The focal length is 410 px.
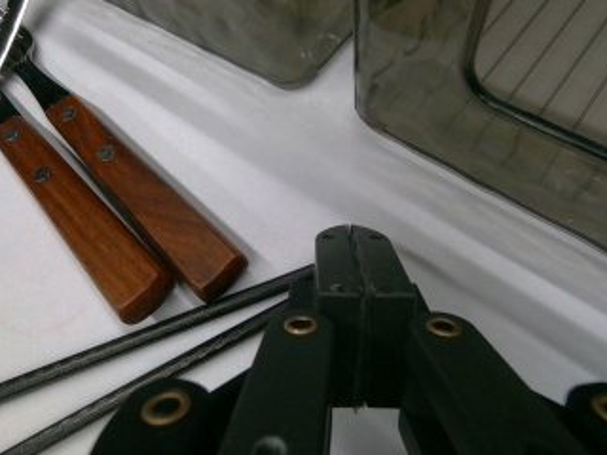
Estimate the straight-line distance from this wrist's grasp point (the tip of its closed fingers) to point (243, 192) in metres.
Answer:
0.04

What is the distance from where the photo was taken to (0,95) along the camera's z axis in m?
0.16

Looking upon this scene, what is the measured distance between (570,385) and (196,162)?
0.12 m

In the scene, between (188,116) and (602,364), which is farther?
(188,116)

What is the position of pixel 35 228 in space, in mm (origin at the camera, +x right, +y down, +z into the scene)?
(-88, 0, 135)

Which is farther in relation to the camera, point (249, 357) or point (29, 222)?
point (29, 222)

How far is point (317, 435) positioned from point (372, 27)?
0.09 m

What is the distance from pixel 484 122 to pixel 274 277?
0.222 feet

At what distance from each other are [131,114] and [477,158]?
0.394ft

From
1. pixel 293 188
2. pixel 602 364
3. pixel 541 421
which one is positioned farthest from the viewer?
pixel 293 188

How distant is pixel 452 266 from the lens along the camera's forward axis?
11.0 cm

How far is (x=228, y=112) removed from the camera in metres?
0.15

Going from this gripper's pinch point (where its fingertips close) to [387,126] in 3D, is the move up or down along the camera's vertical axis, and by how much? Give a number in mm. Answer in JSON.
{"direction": "up", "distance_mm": 37}

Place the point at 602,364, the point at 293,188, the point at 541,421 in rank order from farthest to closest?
the point at 293,188 > the point at 602,364 > the point at 541,421

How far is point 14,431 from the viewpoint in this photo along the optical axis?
0.11 m

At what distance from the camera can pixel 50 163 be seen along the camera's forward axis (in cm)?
13.3

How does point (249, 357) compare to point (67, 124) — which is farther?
point (67, 124)

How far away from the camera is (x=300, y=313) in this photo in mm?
72

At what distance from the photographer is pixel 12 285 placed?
0.13 metres

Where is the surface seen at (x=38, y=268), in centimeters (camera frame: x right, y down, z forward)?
(-8.2, 1.3, 12.8)

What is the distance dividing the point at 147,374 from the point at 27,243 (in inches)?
2.51

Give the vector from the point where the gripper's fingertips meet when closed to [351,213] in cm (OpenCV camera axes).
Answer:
(0.4, -1.1, 0.9)

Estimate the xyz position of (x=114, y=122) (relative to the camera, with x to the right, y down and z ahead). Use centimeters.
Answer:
(-7.0, -3.9, 15.2)

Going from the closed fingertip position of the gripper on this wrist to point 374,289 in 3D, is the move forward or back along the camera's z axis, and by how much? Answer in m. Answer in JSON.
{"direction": "back", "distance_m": 0.040}

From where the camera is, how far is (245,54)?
0.14 metres

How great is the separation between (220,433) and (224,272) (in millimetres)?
55

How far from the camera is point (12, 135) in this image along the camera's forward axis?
0.14 metres
